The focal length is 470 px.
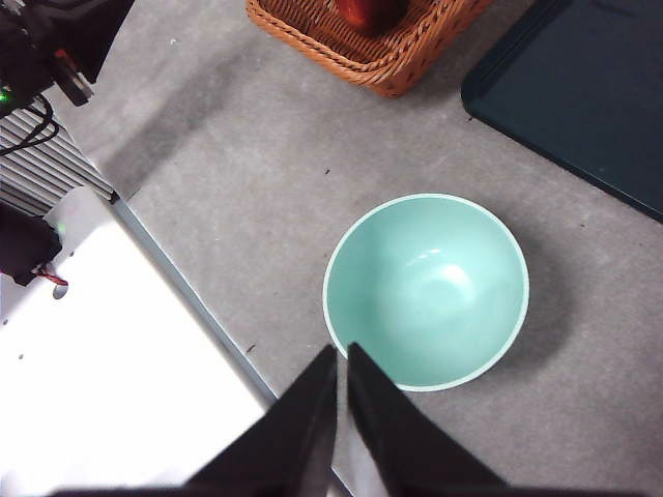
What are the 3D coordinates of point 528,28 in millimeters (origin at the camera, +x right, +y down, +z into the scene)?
(152, -175, 376)

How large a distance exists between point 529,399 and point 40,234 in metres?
0.45

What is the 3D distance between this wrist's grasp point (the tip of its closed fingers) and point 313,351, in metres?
0.22

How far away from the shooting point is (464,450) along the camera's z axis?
2.93 inches

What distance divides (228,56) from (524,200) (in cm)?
34.8

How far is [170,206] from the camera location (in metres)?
0.45

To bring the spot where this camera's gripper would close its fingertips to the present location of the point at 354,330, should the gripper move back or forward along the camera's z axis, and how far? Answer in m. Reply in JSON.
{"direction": "forward", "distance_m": 0.173}

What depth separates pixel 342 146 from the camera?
0.40 metres

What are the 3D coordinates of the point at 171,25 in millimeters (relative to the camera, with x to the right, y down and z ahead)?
(-201, -265, 561)

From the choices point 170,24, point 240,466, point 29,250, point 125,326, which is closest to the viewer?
point 240,466

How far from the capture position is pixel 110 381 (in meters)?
0.39

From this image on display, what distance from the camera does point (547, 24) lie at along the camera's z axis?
1.218 feet

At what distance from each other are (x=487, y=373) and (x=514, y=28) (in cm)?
27.5

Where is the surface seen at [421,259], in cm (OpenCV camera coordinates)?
(5.7, 0.9, 32.8)

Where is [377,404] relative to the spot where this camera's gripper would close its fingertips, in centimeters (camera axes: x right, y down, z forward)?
(0.6, 0.0, -3.5)

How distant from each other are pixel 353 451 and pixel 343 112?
10.88 inches

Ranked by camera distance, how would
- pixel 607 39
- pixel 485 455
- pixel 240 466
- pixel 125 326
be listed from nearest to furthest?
pixel 240 466 → pixel 485 455 → pixel 607 39 → pixel 125 326

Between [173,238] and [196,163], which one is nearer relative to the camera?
[173,238]

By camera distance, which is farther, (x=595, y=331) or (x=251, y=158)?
(x=251, y=158)

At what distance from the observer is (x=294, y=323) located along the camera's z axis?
353 mm

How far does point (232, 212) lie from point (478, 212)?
224 millimetres

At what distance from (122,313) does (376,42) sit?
33.0 cm

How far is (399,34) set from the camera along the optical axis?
417 mm

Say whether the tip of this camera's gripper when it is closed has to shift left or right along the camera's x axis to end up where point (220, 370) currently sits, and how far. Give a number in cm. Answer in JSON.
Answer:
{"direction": "left", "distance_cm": 9.2}

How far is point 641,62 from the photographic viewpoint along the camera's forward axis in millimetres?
331

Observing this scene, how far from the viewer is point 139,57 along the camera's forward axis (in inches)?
22.02

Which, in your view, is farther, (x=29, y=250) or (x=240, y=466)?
(x=29, y=250)
